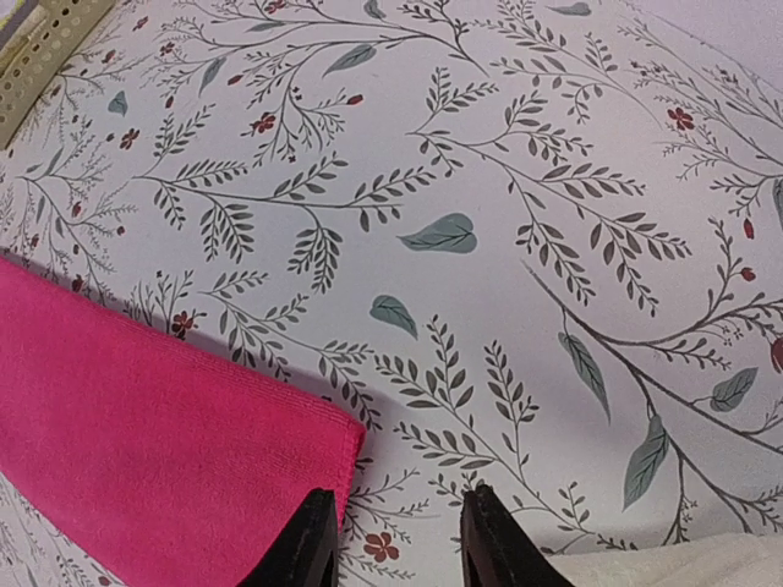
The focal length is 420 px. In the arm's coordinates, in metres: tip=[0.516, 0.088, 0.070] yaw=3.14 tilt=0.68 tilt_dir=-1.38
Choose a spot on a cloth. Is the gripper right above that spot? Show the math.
Cloth: pixel (713, 561)
Where the gripper would land: (424, 460)
Gap right in the image ~ 0.126 m
Gap up in the image ~ -0.059 m
Image right, in the arm's axes = (cos(yaw), sin(yaw)) = (cos(3.14), sin(3.14)) = (-1.000, 0.002)
Image up, in the arm's axes = (-sin(yaw), cos(yaw)) = (-0.002, -1.000)
Move = gap right * image right + gap up * image up = 0.126 * (-1.000, 0.002) + (-0.059) * (-0.002, -1.000) = (-0.126, 0.059) m
Goal = tip + move = (0.516, 0.088) + (-0.126, 0.059) = (0.390, 0.147) m
Length of the move = sqrt((-0.126)**2 + 0.059**2) = 0.139 m
Lined up (within 0.02 m)? 0.139 >= 0.02, so no
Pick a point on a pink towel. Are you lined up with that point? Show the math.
Pink towel: pixel (173, 459)
Where the gripper would land: (424, 460)
Gap right in the image ~ -0.119 m
Gap up in the image ~ -0.007 m
Image right, in the arm's axes = (cos(yaw), sin(yaw)) = (cos(3.14), sin(3.14)) = (-1.000, 0.002)
Image up, in the arm's axes = (-sin(yaw), cos(yaw)) = (-0.002, -1.000)
Move = gap right * image right + gap up * image up = -0.119 * (-1.000, 0.002) + (-0.007) * (-0.002, -1.000) = (0.119, 0.007) m
Goal = tip + move = (0.516, 0.088) + (0.119, 0.007) = (0.635, 0.095) m
Length of the move = sqrt(0.119**2 + 0.007**2) = 0.119 m
Lined up (within 0.02 m)? 0.119 >= 0.02, so no
